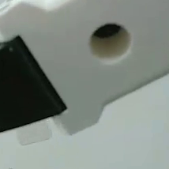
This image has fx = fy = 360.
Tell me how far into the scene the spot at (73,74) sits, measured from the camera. Relative to the camera, the spot at (73,74) sits at a depth of 3 inches.
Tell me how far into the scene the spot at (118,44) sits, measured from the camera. Relative to the camera, the spot at (118,44) sits at a depth of 3 inches.
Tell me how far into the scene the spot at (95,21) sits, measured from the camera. Relative to the camera, the spot at (95,21) sits at a depth of 3 inches.
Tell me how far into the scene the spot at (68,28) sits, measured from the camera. Relative to the camera, the spot at (68,28) sits at a depth of 3 inches.
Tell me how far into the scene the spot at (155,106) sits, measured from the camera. Relative to the camera, the spot at (155,106) sits at a depth of 25 inches.
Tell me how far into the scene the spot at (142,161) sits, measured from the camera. Relative to the camera, the spot at (142,161) sits at a depth of 24 inches.
